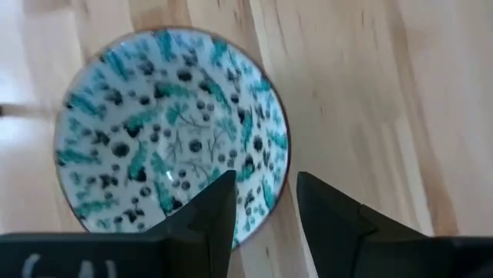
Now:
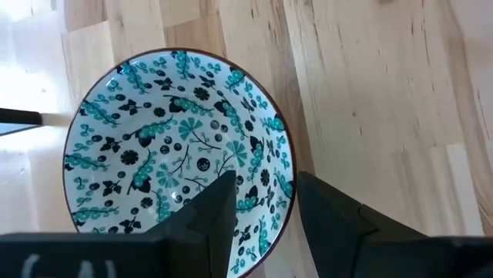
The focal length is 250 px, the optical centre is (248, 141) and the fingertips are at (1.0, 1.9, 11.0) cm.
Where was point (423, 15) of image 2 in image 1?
[371, 4]
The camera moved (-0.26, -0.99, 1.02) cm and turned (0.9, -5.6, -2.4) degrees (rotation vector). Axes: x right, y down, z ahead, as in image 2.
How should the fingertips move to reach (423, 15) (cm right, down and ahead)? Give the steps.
In image 1: (371, 4)
Lens distortion: small
Corrected for the turn = (371, 4) rotated by (-0.9, 5.6, 2.4) degrees = (408, 8)
Disparity in x = 408 - 423 = -15 px
Pixels from centre = 408 - 248 = 160 px
Depth = (focal length × move right - pixels from centre × move ahead) / disparity = (250 × (-0.26) - 160 × 1.02) / (-15) = (-65 - 163.2) / (-15) = -228.2 / (-15) = 15.2 cm
Right of the camera ≈ 10.8 cm
Down from the camera ≈ -7.8 cm
From the fingertips = (right, down, depth) - fingertips = (10.8, -7.8, 15.2) - (1.0, 1.9, 11.0) = (9.8, -9.7, 4.2) cm
Between the fingers? no
